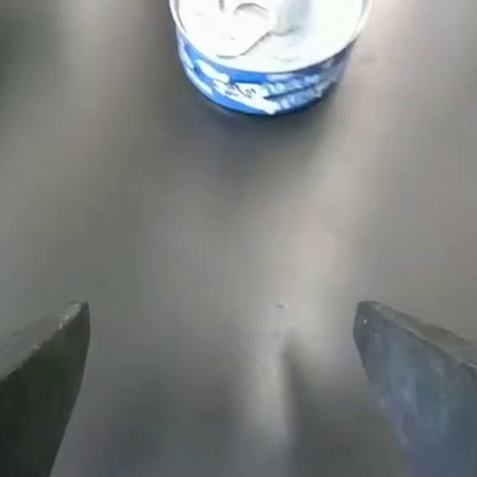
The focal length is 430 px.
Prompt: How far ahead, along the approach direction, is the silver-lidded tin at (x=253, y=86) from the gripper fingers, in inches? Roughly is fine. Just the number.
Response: 4

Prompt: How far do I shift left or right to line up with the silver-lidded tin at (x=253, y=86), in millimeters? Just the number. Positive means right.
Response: 18

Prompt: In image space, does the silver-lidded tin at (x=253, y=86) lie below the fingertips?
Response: no

